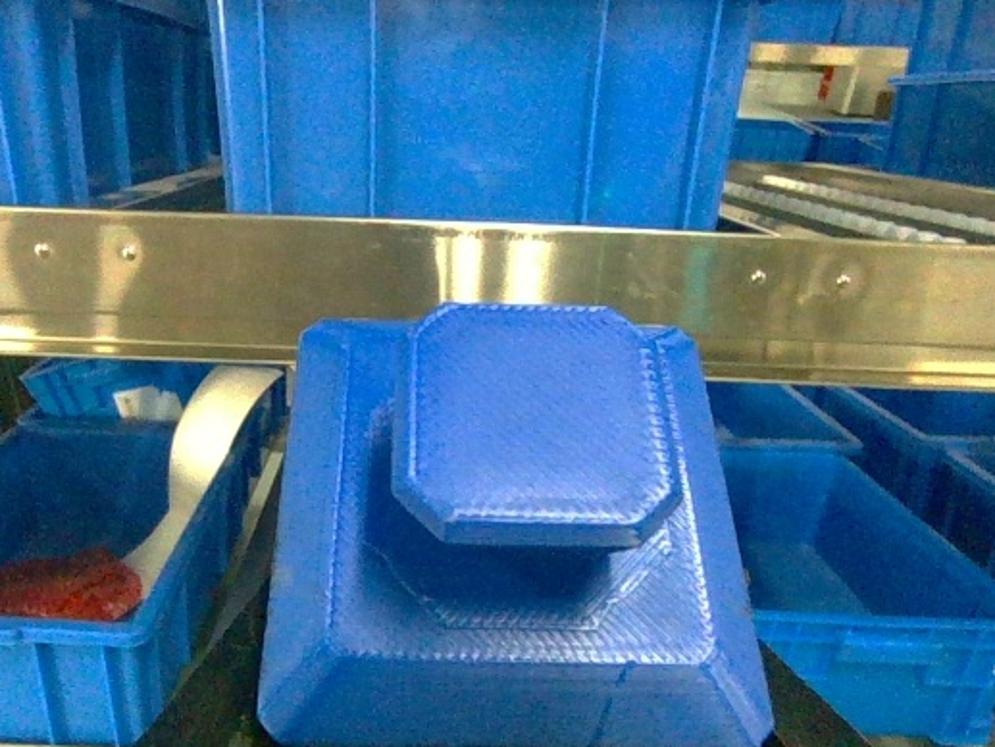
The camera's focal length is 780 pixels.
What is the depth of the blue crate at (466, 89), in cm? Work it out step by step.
Real size ≈ 31.2 cm
Opposite edges: (218, 82), (737, 98)
Size in the image = √((737 − 218)² + (98 − 82)²) = 519 px
Distance = focal length × real size ÷ size in the image = 780 × 31.2 ÷ 519 = 46.9 cm
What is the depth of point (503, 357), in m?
0.069
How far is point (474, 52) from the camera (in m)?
0.454
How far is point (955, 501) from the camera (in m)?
1.163
